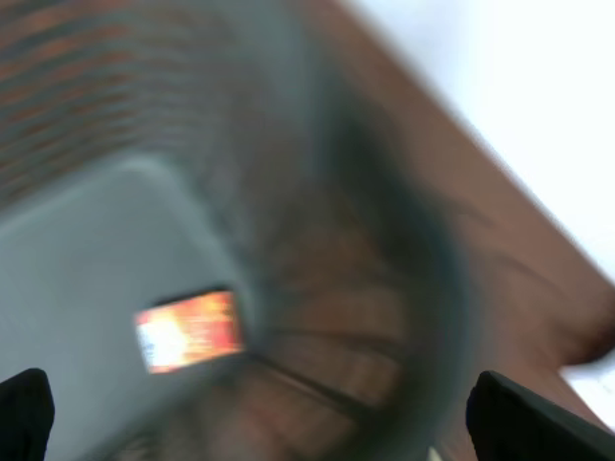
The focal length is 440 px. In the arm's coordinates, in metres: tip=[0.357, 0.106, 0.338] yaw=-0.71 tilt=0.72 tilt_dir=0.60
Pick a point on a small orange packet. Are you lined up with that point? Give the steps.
Small orange packet: pixel (188, 333)
Going straight down, the gripper lands at: (181, 357)
Error right in the picture ≈ 0.005 m
Error up in the picture ≈ 0.022 m
Picture right, in the arm's axes = (cos(yaw), sin(yaw)) = (cos(-0.71), sin(-0.71)) = (0.758, -0.652)
Picture up, in the arm's axes = (-sin(yaw), cos(yaw)) = (0.652, 0.758)
Move = error right × picture right + error up × picture up = 0.005 × (0.758, -0.652) + 0.022 × (0.652, 0.758) = (0.018, 0.013) m
Goal = tip + move = (0.357, 0.106) + (0.018, 0.013) = (0.375, 0.119) m
Length of the move = √(0.018² + 0.013²) = 0.022 m
Lined up (within 0.02 m)? 0.022 ≥ 0.02, so no
